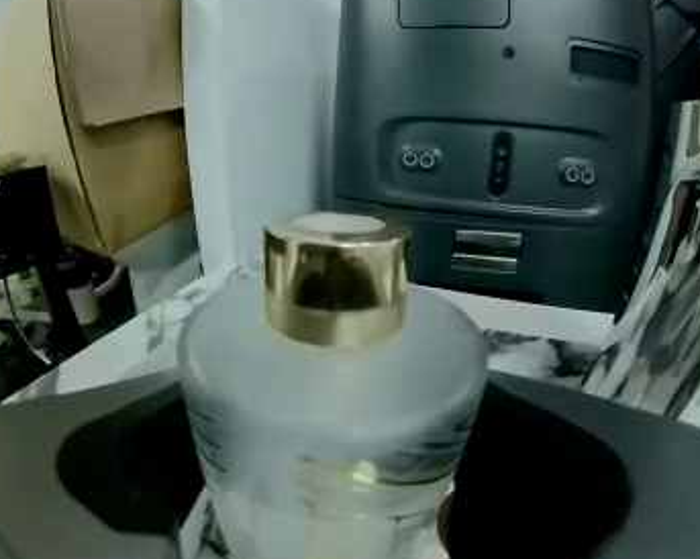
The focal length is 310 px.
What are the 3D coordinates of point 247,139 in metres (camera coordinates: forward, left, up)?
(0.486, 0.180, 0.241)

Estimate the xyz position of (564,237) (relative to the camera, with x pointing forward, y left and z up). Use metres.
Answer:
(0.400, -0.312, 0.050)

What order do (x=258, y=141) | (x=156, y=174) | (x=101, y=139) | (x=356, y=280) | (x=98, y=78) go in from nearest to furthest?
1. (x=356, y=280)
2. (x=98, y=78)
3. (x=101, y=139)
4. (x=156, y=174)
5. (x=258, y=141)

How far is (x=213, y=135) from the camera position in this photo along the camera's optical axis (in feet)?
1.422

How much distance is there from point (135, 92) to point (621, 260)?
2.558ft

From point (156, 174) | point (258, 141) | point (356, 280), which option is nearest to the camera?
point (356, 280)

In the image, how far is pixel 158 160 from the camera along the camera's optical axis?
44.6cm

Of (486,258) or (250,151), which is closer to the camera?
(486,258)

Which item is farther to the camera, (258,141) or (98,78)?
(258,141)

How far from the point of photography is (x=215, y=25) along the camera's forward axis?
0.343 meters

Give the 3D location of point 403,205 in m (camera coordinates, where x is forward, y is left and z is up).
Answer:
(0.459, -0.082, 0.112)

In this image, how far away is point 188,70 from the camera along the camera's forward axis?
0.391 m

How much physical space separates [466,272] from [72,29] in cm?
65.8

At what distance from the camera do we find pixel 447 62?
34.6 centimetres

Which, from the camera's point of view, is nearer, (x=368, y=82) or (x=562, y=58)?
(x=562, y=58)

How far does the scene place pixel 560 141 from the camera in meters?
0.348

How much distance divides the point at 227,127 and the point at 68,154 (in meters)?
0.248

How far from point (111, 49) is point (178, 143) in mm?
199

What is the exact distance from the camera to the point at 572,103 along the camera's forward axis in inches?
12.63

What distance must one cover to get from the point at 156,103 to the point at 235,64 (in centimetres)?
14.3

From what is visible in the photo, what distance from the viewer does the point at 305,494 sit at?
0.057 m

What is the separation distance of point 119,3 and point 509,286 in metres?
0.725

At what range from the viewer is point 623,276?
1.336ft
